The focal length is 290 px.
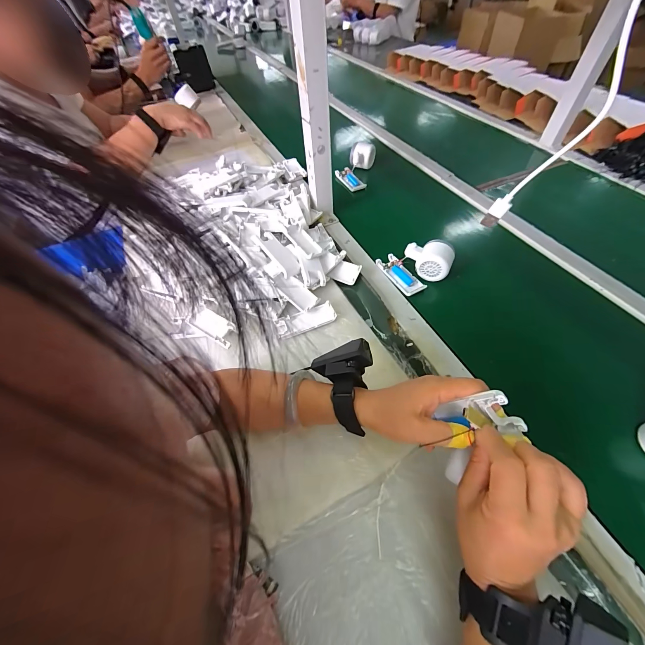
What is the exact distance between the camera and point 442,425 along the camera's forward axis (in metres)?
0.258

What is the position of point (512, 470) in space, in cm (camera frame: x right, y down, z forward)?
(14.0, 10.9, 21.0)

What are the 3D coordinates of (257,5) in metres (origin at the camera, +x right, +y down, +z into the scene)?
(-0.423, -2.065, 1.856)

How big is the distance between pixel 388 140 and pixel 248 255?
2.226ft

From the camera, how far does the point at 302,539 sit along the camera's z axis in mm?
310

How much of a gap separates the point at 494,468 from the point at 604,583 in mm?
207

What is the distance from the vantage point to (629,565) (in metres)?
0.282

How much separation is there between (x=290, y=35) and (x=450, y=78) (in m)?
1.408

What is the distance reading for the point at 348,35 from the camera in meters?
1.769

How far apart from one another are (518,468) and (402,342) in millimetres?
251

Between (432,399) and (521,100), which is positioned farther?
(521,100)

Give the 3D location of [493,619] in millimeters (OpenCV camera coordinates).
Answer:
(124, 216, 208)

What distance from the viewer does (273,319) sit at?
0.477 meters

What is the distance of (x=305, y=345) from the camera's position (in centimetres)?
45.8

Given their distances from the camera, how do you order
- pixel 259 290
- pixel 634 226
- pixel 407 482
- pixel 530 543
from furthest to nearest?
pixel 634 226 → pixel 259 290 → pixel 407 482 → pixel 530 543

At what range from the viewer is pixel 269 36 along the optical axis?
1.943 m

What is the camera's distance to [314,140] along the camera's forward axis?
0.531m

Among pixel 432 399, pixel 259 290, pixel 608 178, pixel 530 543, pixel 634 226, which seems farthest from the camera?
pixel 608 178

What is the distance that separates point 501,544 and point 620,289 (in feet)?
1.724

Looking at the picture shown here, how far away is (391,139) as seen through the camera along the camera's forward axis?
88.4 cm

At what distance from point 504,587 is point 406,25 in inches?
109.23

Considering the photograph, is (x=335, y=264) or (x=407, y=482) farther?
(x=335, y=264)

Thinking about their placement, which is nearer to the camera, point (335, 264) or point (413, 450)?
point (413, 450)
